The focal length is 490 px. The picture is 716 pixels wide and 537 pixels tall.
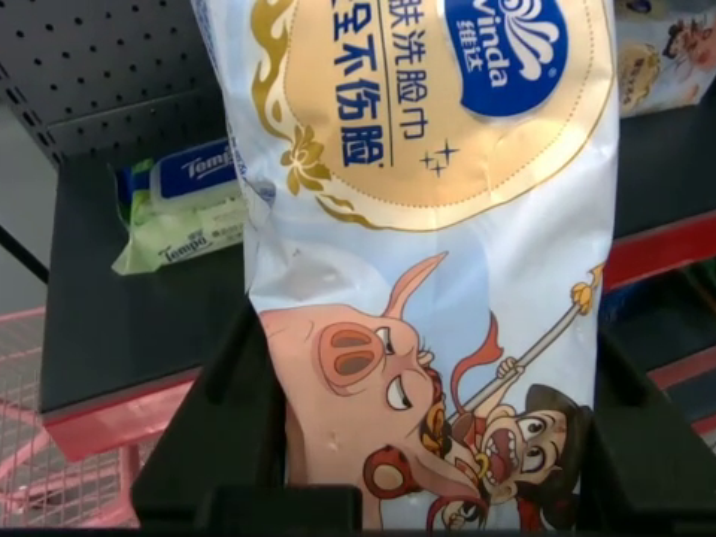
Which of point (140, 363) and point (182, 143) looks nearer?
point (140, 363)

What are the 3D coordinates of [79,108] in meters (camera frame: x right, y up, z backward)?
(-0.280, 0.161, -0.502)

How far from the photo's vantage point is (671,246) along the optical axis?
1.364 feet

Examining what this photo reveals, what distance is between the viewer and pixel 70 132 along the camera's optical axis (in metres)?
0.516

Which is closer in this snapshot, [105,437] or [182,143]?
[105,437]

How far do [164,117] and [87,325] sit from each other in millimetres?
250

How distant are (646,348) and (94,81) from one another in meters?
0.840

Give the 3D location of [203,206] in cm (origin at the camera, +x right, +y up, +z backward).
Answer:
(-12.3, 4.9, -39.4)

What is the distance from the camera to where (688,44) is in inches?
17.58

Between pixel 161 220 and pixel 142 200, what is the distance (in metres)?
0.033

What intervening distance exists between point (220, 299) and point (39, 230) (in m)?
1.729

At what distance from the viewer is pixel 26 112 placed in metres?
0.492

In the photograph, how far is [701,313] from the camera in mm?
805

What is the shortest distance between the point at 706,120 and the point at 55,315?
63.6 cm

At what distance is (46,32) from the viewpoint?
44.7 centimetres

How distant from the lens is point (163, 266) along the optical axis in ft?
1.389

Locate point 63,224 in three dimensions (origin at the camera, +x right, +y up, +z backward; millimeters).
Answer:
(-277, 41, -469)

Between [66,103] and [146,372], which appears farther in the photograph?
[66,103]

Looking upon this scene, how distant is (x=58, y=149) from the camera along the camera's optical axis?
1.736 ft

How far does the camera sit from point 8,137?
2.071 metres

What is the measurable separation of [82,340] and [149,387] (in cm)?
7.5
